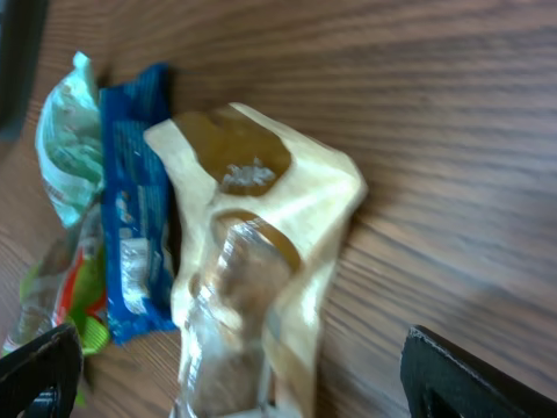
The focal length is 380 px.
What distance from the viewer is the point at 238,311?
172 millimetres

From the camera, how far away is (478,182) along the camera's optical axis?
6.41 inches

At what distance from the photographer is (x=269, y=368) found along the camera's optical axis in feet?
0.583

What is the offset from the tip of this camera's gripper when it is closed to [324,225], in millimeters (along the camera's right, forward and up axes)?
(28, 62, 27)

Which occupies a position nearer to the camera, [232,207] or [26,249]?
[232,207]

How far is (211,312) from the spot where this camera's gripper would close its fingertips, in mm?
85

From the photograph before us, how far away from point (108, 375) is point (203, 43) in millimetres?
267

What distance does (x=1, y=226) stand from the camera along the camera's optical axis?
0.436 metres

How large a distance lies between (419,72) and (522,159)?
0.189 ft

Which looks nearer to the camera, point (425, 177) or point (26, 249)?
point (425, 177)

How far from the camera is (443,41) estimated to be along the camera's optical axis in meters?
0.174

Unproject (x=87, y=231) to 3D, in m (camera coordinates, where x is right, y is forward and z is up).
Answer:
(-0.145, 0.273, -0.017)

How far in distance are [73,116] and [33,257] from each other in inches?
7.38

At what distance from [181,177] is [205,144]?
0.046m

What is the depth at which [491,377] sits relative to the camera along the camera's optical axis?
70 mm

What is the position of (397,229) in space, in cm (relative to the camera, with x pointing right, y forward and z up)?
(5.4, 17.9, -0.9)

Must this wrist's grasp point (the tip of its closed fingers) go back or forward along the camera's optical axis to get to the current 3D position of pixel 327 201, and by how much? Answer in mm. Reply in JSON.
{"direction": "forward", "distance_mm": 58}

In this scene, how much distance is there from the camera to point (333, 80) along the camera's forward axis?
0.202 metres

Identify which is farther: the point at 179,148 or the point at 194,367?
the point at 179,148

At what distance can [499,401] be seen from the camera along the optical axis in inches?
2.54

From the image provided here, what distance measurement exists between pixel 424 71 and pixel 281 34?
0.088 m

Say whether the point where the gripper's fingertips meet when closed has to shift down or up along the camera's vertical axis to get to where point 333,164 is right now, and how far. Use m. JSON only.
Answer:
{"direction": "up", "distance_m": 0.051}

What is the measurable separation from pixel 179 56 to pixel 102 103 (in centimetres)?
6.6

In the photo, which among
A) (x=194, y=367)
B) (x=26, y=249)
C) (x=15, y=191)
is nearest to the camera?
(x=194, y=367)

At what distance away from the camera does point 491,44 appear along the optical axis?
16.4cm

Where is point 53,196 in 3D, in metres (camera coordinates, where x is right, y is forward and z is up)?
(-0.182, 0.287, 0.010)

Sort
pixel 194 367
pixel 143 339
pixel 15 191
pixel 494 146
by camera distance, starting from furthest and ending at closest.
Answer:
pixel 15 191 > pixel 143 339 > pixel 194 367 > pixel 494 146
